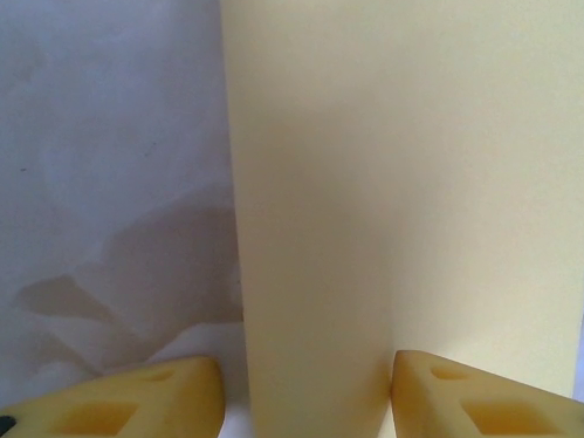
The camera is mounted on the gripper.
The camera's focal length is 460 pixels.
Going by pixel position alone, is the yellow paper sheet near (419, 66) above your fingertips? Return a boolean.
true

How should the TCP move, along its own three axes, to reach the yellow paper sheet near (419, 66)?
right 23 mm, up 57 mm, forward 22 mm

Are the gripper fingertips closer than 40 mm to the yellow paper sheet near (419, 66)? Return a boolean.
false

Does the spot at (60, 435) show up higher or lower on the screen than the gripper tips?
lower

